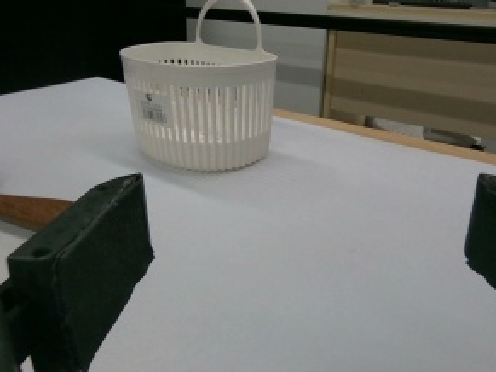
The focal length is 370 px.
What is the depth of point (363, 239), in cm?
26.3
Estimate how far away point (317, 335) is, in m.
0.187
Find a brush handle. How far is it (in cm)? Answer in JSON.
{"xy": [7, 209], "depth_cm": 25.8}
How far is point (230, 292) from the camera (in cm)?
21.3
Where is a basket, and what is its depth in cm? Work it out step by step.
Location: (198, 108)
Edges: (130, 100), (275, 71)
Apparent size = √((275 − 130)² + (100 − 71)²) = 148 px
True size ≈ 13.9 cm
Depth = focal length × true size ÷ apparent size = 370 × 13.9 ÷ 148 = 34.8 cm
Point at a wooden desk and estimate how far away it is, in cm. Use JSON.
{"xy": [476, 72], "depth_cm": 126.8}
